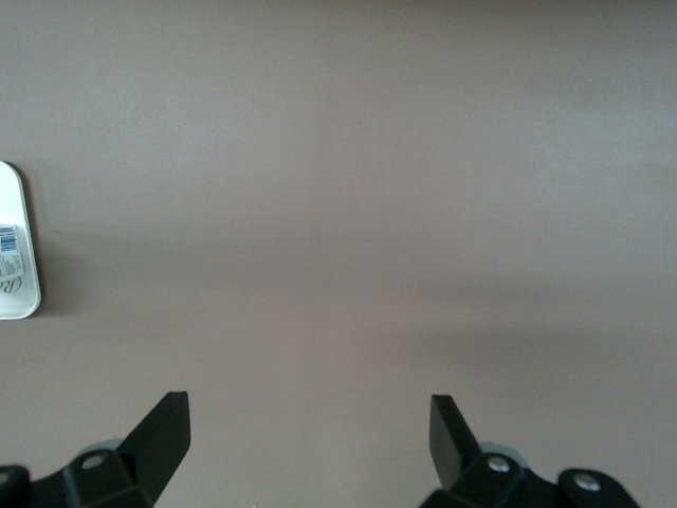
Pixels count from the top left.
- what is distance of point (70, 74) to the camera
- Close to 52.7 centimeters.
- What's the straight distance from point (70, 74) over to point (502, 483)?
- That's roughly 64.9 centimeters.
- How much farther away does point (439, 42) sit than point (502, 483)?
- 42.2 centimeters farther.
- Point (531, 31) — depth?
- Roughly 51.7 centimeters from the viewpoint.
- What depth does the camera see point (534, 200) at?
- Roughly 55.4 centimeters from the viewpoint.
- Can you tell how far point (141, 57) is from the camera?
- Point (141, 57) sits about 52.3 centimeters away.
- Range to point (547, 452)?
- Estimated at 62.0 centimeters.
